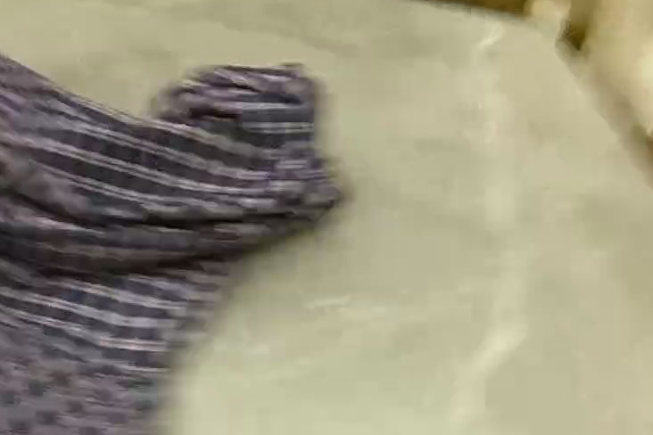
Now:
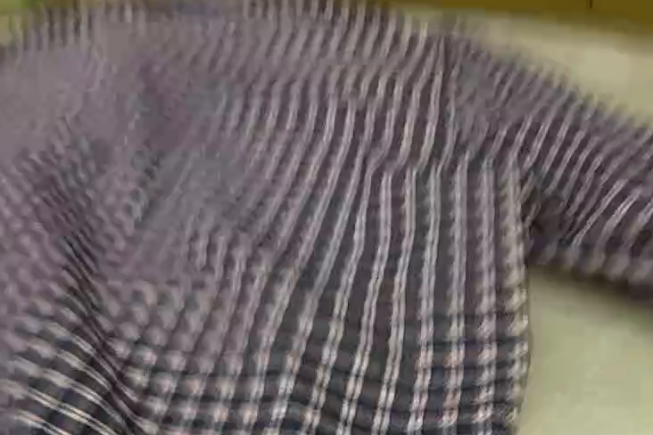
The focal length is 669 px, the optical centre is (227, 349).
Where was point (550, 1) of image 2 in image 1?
out of view
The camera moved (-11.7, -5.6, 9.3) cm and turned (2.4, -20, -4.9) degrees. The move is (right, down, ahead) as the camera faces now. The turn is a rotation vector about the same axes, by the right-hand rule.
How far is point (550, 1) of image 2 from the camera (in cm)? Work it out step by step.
Match in image 1: out of view, so can't triangulate
Estimated depth ≈ 108.9 cm
